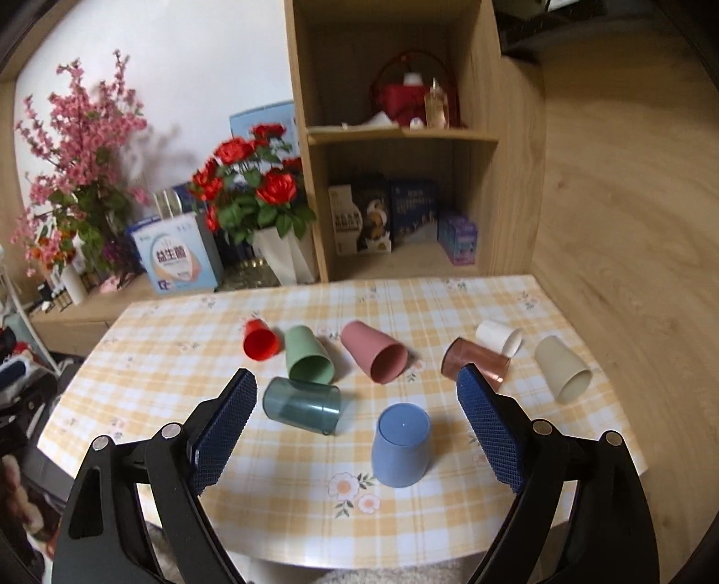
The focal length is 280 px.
the yellow checked table located at (450, 520) z distance from camera (cm): 23.2
Distance (the yellow checked table located at (450, 520), the blue-white box located at (177, 260)) (cm): 92.0
the white vase located at (286, 255)/the blue cup located at (401, 445) farther from lens: white vase
direct distance pixel (306, 368)–the white vase located at (286, 255) (cm): 31.9
closest between the blue-white box located at (177, 260) and pixel (126, 407): pixel (126, 407)
range to pixel (484, 285) (cm): 63.9
distance camera to pixel (202, 428) (cm): 6.9
larger camera distance pixel (306, 368) or pixel (194, 238): pixel (194, 238)
